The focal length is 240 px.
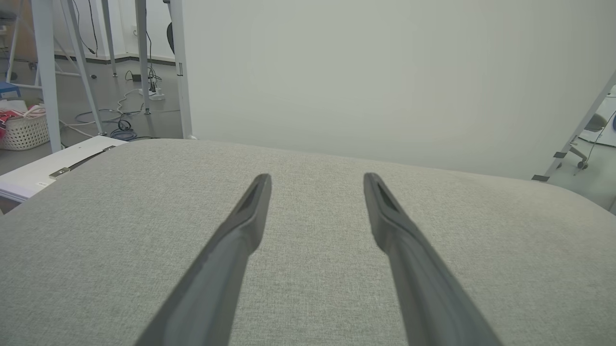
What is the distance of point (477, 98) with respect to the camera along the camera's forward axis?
0.634 metres

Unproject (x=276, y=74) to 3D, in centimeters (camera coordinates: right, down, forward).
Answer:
(-8.0, -24.3, 62.8)

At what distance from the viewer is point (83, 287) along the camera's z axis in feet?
0.636

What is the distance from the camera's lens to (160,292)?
0.659 ft

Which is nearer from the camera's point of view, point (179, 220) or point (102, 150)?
point (179, 220)

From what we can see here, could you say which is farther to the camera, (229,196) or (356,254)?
(229,196)

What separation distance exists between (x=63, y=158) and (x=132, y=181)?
57.3 centimetres

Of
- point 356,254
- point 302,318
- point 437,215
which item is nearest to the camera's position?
point 302,318

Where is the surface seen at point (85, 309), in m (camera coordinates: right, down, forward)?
(-0.182, 0.119, 0.181)

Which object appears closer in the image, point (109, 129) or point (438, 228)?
point (438, 228)

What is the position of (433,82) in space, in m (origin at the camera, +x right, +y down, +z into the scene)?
(0.339, -0.219, 0.620)

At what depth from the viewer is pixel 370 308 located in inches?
8.37

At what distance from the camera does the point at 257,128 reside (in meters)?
0.711

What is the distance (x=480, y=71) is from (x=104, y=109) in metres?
1.946

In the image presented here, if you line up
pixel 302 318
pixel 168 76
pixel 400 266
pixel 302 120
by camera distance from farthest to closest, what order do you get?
pixel 168 76 → pixel 302 120 → pixel 302 318 → pixel 400 266

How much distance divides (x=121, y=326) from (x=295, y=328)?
0.138 meters

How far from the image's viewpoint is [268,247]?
0.254 metres

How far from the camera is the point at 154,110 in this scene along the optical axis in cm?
155.1

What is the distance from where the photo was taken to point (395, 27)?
557 millimetres

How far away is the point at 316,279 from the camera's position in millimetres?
230

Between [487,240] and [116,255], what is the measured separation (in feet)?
1.445

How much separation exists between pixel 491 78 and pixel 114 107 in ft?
6.426

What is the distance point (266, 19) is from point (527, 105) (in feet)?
2.441
